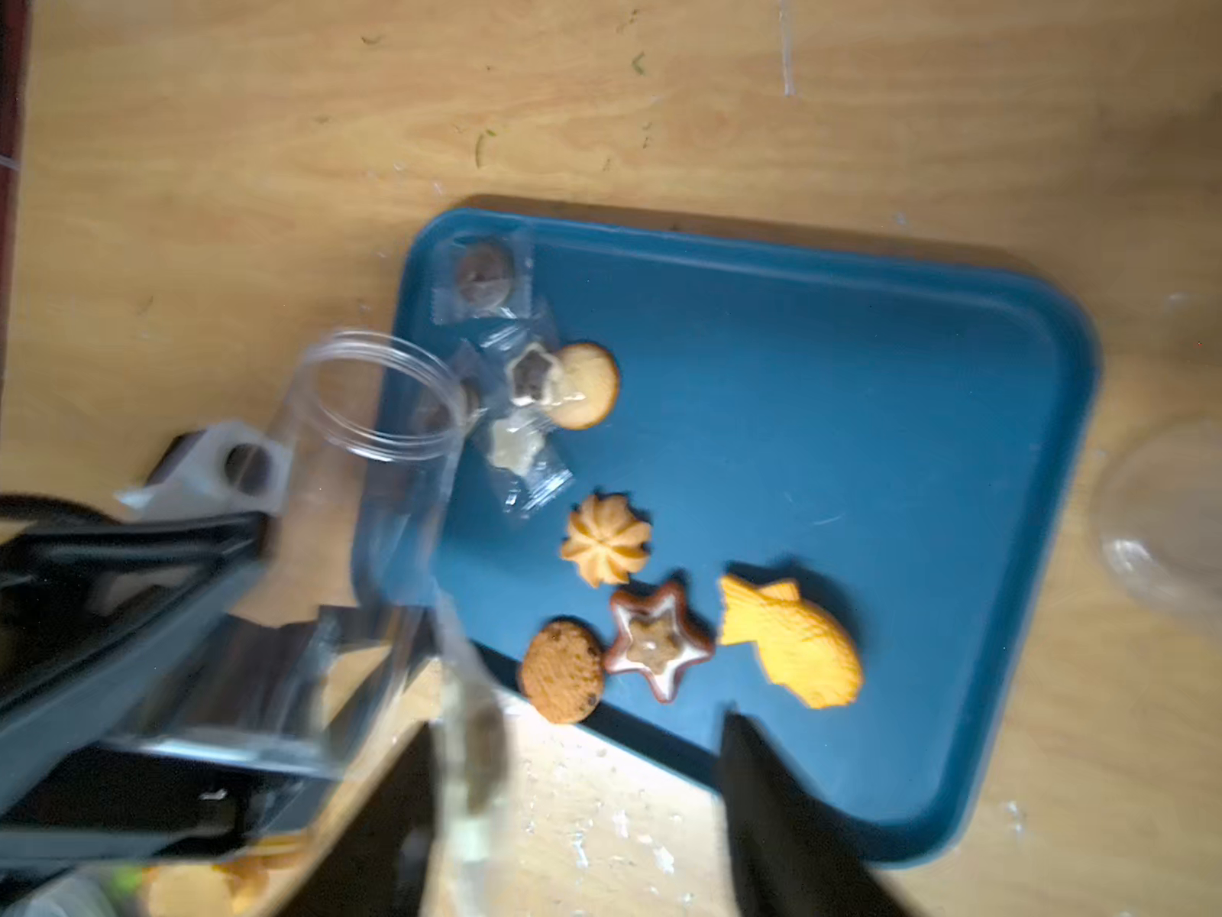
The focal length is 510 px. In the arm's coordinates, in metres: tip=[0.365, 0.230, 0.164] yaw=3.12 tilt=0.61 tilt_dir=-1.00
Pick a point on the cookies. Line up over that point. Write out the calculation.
Cookies: at (659, 639)
Going straight down, the gripper lands at: (695, 584)
Gap right in the picture ≈ -0.013 m
Gap up in the picture ≈ -0.020 m
Picture right, in the arm's axes = (cos(yaw), sin(yaw)) = (cos(3.12), sin(3.12)) = (-1.000, 0.022)
Picture up, in the arm's axes = (-sin(yaw), cos(yaw)) = (-0.022, -1.000)
Move = gap right * picture right + gap up * picture up = -0.013 * (-1.000, 0.022) + (-0.020) * (-0.022, -1.000) = (0.013, 0.020) m
New position = tip + move = (0.365, 0.230) + (0.013, 0.020) = (0.378, 0.250) m
Distance to move = sqrt(0.013^2 + 0.020^2) = 0.024 m
Lined up to begin with (within 0.02 m)? 0.024 >= 0.02, so no
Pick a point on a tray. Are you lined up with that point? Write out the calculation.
Tray: at (862, 357)
Going straight down, the gripper lands at: (695, 584)
Gap right in the picture ≈ 0.068 m
Gap up in the picture ≈ 0.093 m
Picture right, in the arm's axes = (cos(yaw), sin(yaw)) = (cos(3.12), sin(3.12)) = (-1.000, 0.022)
Picture up, in the arm's axes = (-sin(yaw), cos(yaw)) = (-0.022, -1.000)
Move = gap right * picture right + gap up * picture up = 0.068 * (-1.000, 0.022) + 0.093 * (-0.022, -1.000) = (-0.070, -0.092) m
New position = tip + move = (0.365, 0.230) + (-0.070, -0.092) = (0.295, 0.138) m
Distance to move = sqrt((-0.070)^2 + (-0.092)^2) = 0.116 m
Lined up (within 0.02 m)? 0.116 >= 0.02, so no
